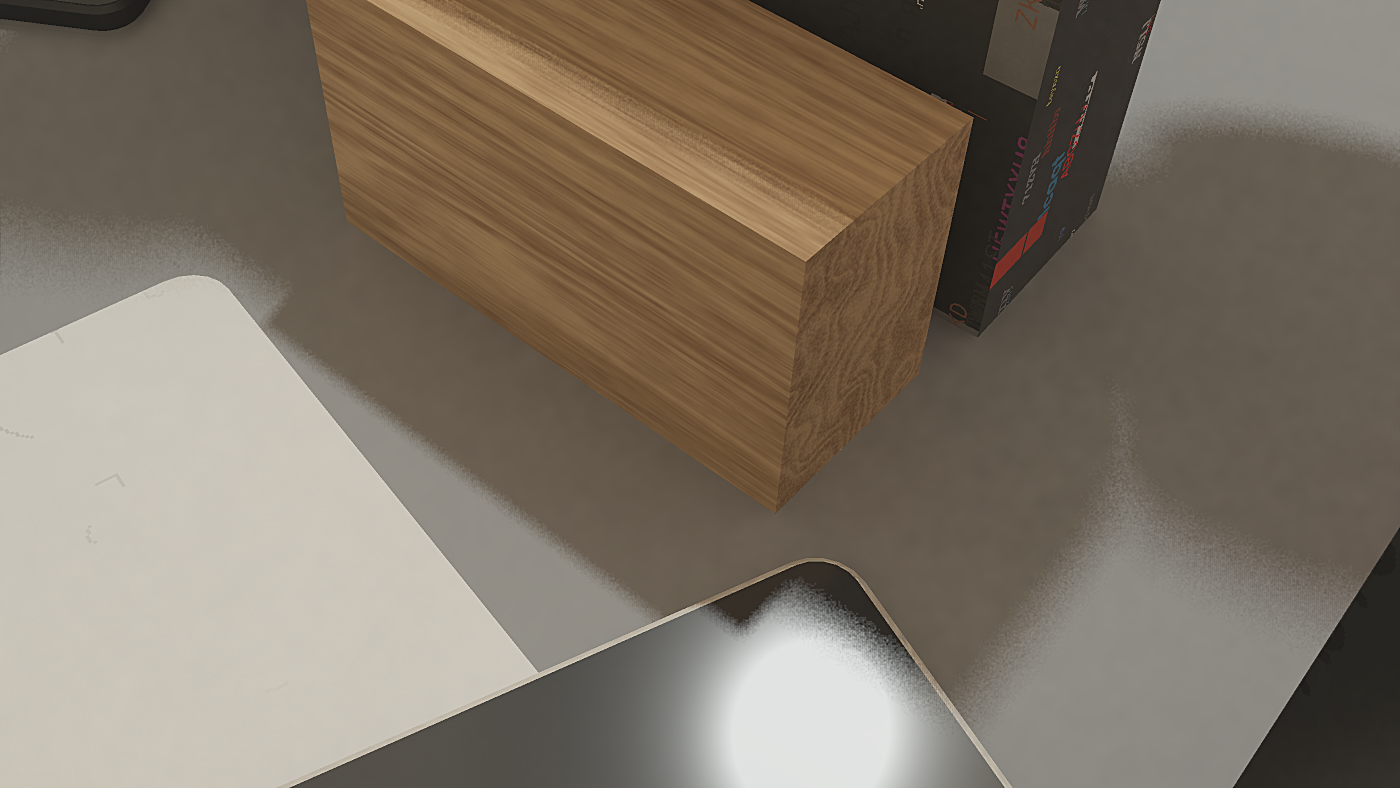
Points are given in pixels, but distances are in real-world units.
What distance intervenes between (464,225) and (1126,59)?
0.152 meters

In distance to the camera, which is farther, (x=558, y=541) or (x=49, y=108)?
(x=49, y=108)

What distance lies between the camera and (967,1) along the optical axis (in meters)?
0.307

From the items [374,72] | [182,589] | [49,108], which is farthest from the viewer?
[49,108]

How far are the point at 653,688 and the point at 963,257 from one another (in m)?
0.124

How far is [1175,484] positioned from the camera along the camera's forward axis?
0.339 m

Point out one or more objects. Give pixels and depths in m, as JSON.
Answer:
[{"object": "block", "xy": [658, 205], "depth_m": 0.293}]

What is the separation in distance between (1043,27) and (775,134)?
0.056 metres

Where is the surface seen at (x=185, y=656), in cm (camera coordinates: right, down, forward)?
(-10.0, 5.1, 30.2)

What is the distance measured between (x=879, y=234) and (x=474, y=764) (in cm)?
12.3

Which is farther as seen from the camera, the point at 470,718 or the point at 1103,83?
the point at 1103,83

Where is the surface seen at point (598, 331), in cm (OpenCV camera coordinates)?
(-2.2, -1.3, 33.4)

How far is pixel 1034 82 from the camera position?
1.013 feet

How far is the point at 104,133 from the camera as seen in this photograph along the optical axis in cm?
40.1

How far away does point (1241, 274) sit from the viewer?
0.382 meters

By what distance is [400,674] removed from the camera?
0.301 m

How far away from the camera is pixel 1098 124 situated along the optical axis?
0.357 m

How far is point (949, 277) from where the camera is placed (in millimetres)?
358
